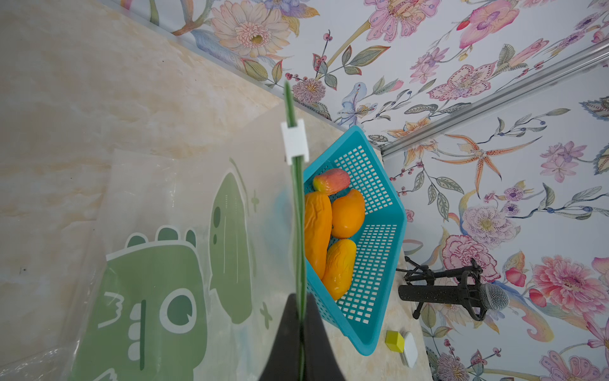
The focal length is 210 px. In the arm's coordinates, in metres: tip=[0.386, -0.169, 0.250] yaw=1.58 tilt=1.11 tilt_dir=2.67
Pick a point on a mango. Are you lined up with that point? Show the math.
Mango: pixel (333, 180)
Spot straight below the gripper: (167, 300)
Gap right in the image ≈ 0.261 m
Gap up in the image ≈ 0.218 m
Image right, in the arm's axes = (cos(yaw), sin(yaw)) = (cos(1.58), sin(1.58)) = (-0.009, 1.000)
Image up, in the arm's axes = (-sin(yaw), cos(yaw)) = (-1.000, -0.009)
Move = gap right * image right + gap up * image up = 0.261 * (-0.009, 1.000) + 0.218 * (-1.000, -0.009) = (-0.220, 0.259) m
Goal = tip + move = (0.386, -0.169) + (-0.220, 0.259) = (0.166, 0.090) m
Length of the move = sqrt((-0.220)^2 + 0.259^2) = 0.340 m
Lined up (within 0.02 m)? 0.340 >= 0.02, so no
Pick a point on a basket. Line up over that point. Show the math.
Basket: pixel (356, 314)
Spot straight below the gripper: (167, 300)
Gap right in the image ≈ 0.288 m
Gap up in the image ≈ -0.024 m
Image right, in the arm's axes = (cos(yaw), sin(yaw)) = (cos(1.58), sin(1.58)) = (-0.009, 1.000)
Image up, in the arm's axes = (-sin(yaw), cos(yaw)) = (-1.000, -0.009)
Move = gap right * image right + gap up * image up = 0.288 * (-0.009, 1.000) + (-0.024) * (-1.000, -0.009) = (0.021, 0.288) m
Goal = tip + move = (0.386, -0.169) + (0.021, 0.288) = (0.407, 0.119) m
Length of the move = sqrt(0.021^2 + 0.288^2) = 0.289 m
Lined up to begin with (within 0.02 m)? 0.289 >= 0.02, so no
